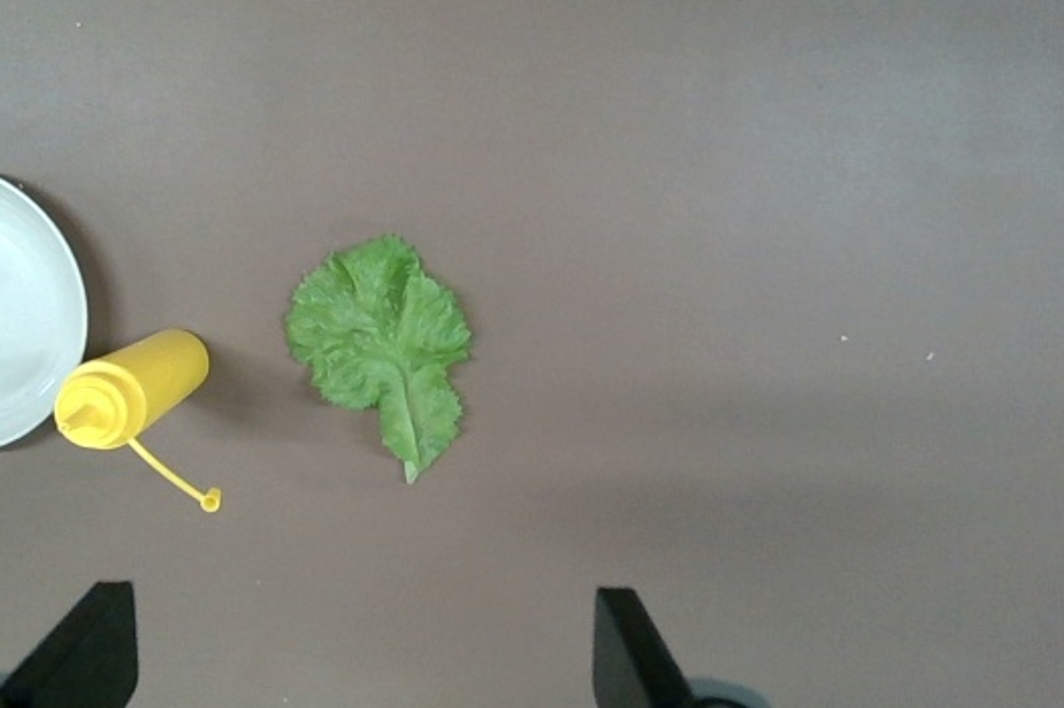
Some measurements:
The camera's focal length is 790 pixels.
Prompt: Suppose the robot spins its wrist half a turn around the camera's viewing axis. Would the lettuce leaf then appear left or right of the yellow squeeze bottle located at column 120, row 393?
Response: Left.

Prompt: Suppose the robot picks up the yellow squeeze bottle located at column 120, row 393, then the lettuce leaf. Which way does its hand move between the picks, right or left?
Response: Right.

